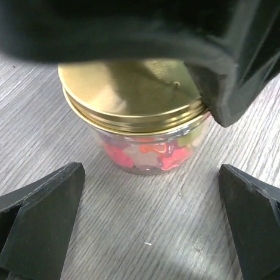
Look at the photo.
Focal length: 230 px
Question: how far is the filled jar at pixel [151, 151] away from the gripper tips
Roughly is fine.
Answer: 0.03 m

